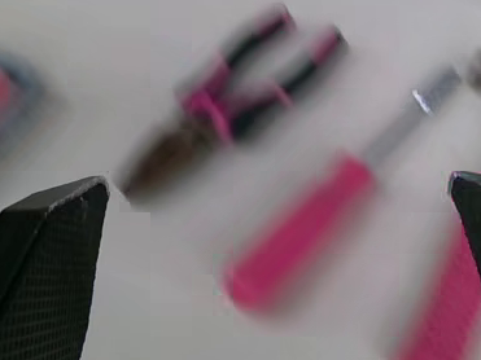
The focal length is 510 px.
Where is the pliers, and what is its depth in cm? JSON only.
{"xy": [217, 117], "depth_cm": 26.8}
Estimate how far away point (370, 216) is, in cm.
23.7
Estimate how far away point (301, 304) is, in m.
0.216
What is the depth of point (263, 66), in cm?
30.4
